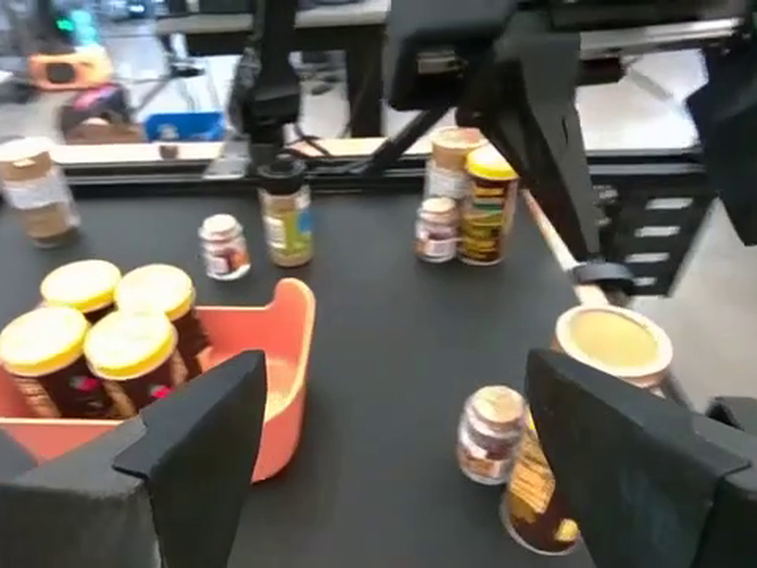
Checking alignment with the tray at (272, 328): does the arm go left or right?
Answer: left
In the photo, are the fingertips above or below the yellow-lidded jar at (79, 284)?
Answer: below
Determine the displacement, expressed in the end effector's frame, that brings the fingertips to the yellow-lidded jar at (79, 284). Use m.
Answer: left by 0.191 m, then down by 0.059 m, then forward by 0.228 m
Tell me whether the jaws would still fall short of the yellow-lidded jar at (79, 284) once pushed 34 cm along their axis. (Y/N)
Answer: N
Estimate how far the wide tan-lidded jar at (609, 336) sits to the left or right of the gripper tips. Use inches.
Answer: right by 5.5 in
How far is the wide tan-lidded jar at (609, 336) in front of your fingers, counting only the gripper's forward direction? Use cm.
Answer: 16.7 cm
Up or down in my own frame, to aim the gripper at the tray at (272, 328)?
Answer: down
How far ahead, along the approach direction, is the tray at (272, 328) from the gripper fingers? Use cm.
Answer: 28.8 cm
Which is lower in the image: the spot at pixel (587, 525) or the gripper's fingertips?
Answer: the spot at pixel (587, 525)
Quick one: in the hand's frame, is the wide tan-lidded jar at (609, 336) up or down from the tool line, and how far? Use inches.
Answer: down by 2.7 in
